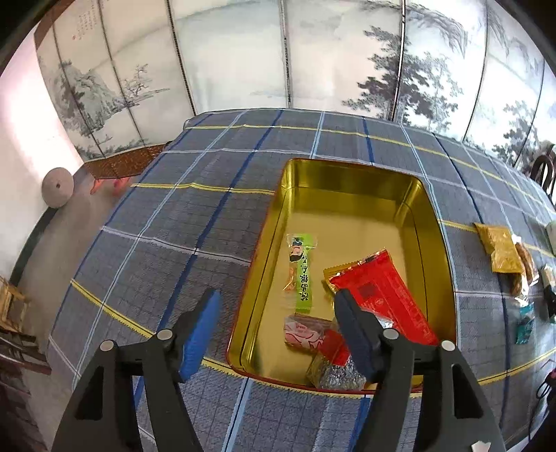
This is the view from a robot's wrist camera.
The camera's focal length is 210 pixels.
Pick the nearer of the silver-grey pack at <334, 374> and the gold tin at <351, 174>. silver-grey pack
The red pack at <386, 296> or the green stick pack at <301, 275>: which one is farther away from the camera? green stick pack
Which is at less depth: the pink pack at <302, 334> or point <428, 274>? pink pack at <302, 334>
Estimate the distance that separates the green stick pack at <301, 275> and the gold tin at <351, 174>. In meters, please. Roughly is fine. 0.14
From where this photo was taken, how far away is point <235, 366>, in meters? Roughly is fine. 0.12
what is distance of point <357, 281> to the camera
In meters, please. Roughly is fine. 0.17
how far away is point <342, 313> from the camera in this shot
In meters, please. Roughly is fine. 0.10
